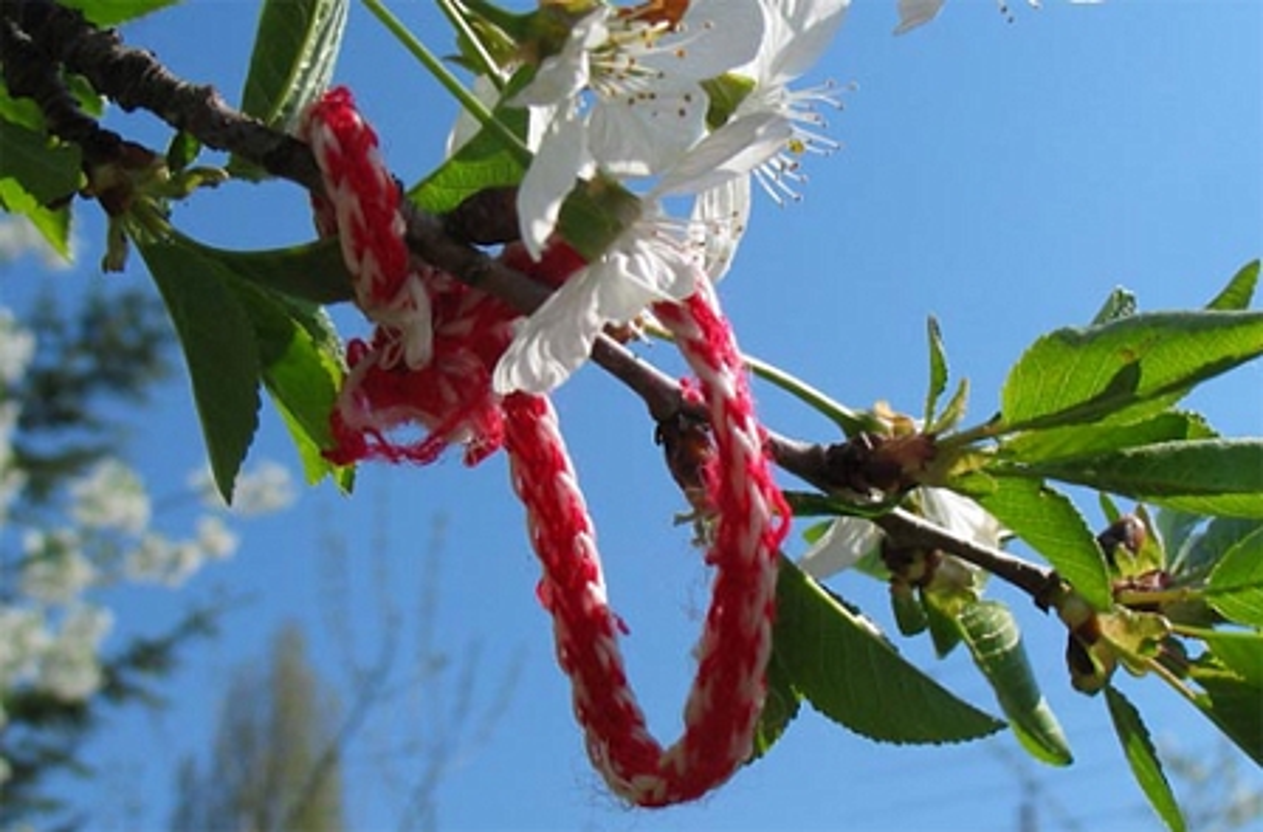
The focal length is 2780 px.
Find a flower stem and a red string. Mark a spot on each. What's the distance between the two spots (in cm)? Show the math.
Flower stem: pixel (810, 396), depth ≈ 21.5 cm
Red string: pixel (556, 486), depth ≈ 20.2 cm
Difference in the image plane ≈ 2.0 cm
Depth difference = 21.5 - 20.2 = 1.3 cm
Total distance = √(difference in the image plane² + depth difference²) = √(2.0² + 1.3²) = 2.4 cm
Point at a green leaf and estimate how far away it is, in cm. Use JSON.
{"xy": [212, 353], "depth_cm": 20.9}
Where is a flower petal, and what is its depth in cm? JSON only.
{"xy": [551, 179], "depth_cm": 17.8}
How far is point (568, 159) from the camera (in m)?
0.178
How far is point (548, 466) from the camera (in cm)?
20.2
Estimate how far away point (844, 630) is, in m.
0.202
